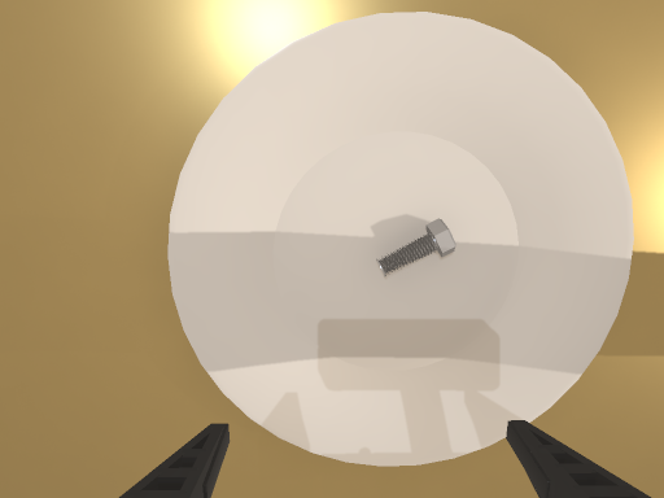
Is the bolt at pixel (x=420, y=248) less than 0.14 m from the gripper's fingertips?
yes
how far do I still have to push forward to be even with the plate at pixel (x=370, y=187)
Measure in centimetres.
That'd be 10.1 cm.
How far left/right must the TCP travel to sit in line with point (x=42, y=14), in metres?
Close to 0.138 m to the left.
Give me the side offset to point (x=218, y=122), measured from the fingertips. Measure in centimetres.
From here, 5.8 cm to the left.
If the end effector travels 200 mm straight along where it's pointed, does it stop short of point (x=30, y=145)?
no
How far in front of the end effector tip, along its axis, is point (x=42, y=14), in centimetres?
10.6 cm.
